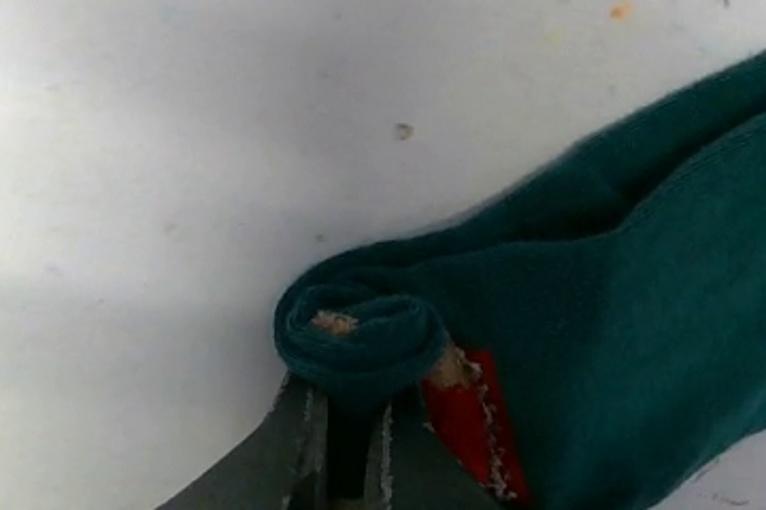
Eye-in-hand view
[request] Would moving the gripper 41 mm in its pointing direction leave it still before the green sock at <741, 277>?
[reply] No
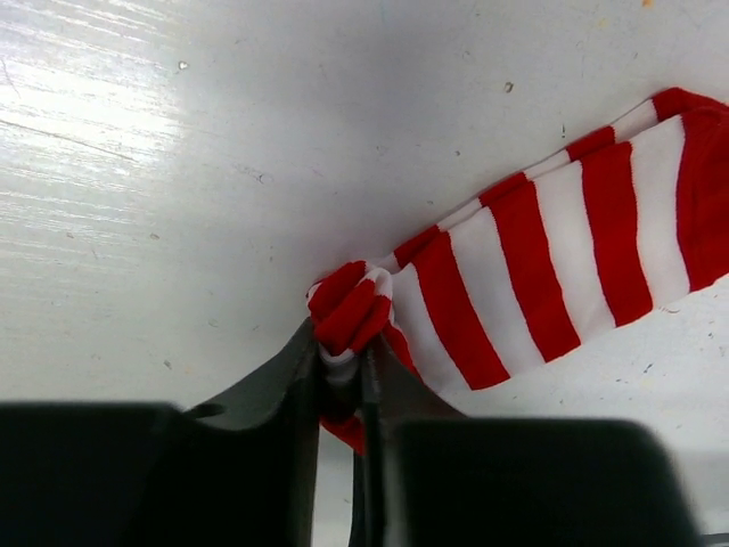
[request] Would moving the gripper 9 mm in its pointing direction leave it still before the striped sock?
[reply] Yes
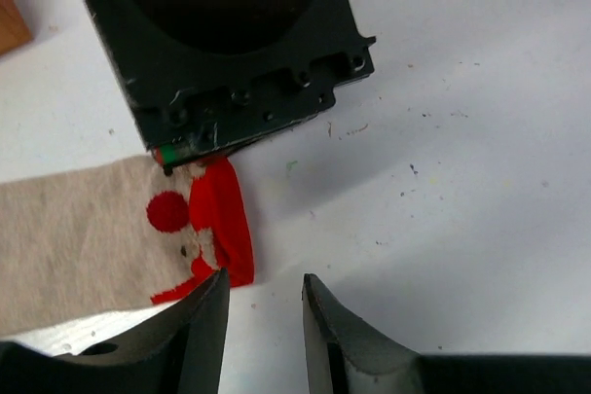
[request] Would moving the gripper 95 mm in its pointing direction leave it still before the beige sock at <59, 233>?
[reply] No
